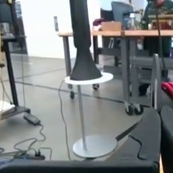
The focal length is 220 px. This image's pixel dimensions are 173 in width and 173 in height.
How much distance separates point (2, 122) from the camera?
109.33 inches

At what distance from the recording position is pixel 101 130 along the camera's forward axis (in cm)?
229.2

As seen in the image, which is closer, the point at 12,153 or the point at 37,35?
the point at 12,153

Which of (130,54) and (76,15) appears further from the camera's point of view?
(130,54)

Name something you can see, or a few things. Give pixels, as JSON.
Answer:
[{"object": "reel", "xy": [156, 88]}]

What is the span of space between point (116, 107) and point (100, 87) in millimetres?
944

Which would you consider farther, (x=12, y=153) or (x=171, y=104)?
(x=12, y=153)

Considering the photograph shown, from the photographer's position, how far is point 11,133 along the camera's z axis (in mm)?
2466

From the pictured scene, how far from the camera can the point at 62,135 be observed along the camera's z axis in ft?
7.542

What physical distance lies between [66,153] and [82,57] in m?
0.820

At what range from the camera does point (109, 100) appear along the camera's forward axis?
3.200 meters

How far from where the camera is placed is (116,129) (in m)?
2.281

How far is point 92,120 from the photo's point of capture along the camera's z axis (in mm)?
2577

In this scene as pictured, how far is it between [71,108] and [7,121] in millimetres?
736

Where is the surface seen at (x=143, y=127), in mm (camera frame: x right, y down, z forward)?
(21, 15, 79)

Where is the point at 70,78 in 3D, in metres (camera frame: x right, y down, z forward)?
(-0.118, -0.064, 1.852)

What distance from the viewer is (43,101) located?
11.155 ft

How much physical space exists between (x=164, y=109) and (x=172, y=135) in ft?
0.089
